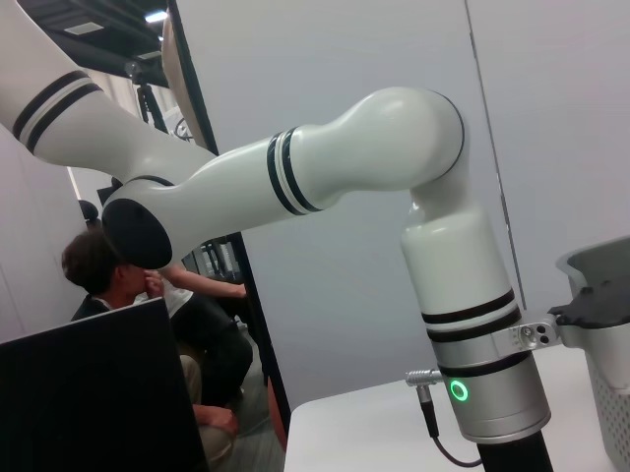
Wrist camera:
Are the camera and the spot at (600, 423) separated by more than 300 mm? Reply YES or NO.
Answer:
YES.
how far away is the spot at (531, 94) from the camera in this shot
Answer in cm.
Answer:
85.7 cm.
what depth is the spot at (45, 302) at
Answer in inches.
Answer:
98.7 in.
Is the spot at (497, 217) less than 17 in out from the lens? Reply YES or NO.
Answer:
NO.
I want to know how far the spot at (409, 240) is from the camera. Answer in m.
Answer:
0.402 m.
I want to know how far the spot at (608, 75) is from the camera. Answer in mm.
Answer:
830 mm.
